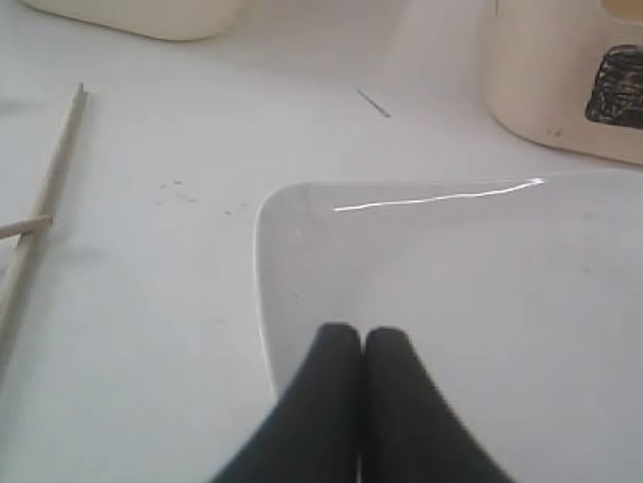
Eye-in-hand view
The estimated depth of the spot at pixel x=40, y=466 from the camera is 28.1cm.
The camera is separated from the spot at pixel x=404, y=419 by 9.0cm.
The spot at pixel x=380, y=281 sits 36.8cm from the camera.
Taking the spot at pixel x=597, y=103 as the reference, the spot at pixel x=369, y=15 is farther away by 13.6cm.
